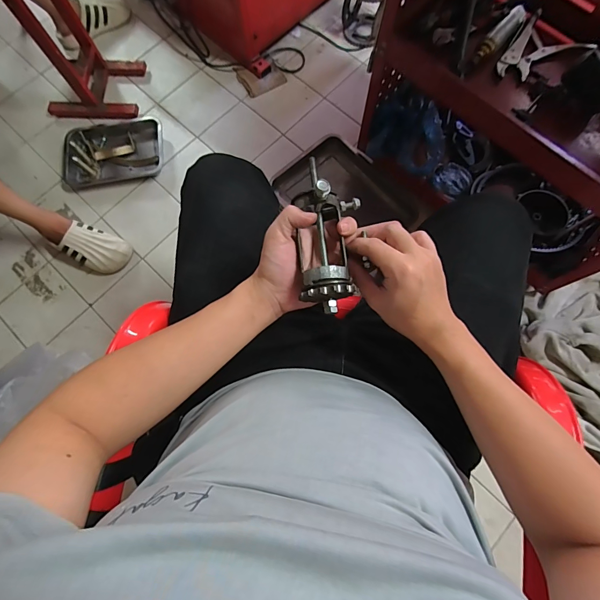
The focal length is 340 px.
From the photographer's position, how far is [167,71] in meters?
1.130

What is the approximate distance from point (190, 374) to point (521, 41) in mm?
894

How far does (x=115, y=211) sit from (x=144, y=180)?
5.06 inches

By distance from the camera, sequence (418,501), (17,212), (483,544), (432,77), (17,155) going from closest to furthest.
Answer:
(418,501) → (483,544) → (432,77) → (17,212) → (17,155)

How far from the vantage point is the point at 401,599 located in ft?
0.568

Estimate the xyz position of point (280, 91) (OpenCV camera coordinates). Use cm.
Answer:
(-6.2, -67.5, 110.1)

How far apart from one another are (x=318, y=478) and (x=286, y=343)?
0.179 metres

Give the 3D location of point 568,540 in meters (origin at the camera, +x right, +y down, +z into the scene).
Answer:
(0.213, 0.191, 0.270)

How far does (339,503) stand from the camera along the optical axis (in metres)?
0.234

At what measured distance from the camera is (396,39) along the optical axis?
2.172 feet

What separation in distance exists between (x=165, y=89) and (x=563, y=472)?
1360 mm

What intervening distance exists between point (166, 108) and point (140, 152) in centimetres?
17.7

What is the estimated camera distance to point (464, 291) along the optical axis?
42.0cm

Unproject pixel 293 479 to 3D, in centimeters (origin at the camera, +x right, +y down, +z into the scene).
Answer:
(-0.5, 13.0, 24.6)

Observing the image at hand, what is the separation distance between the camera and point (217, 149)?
1.082m

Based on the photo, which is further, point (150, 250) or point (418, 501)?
point (150, 250)

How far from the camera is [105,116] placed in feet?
3.550

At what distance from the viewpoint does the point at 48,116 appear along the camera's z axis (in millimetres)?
1092

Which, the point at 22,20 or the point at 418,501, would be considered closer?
the point at 418,501

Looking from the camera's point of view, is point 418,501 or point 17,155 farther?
point 17,155

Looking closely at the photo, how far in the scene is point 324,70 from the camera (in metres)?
1.118

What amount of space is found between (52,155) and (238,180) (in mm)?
947

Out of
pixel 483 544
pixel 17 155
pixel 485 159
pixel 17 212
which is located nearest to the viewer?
pixel 483 544
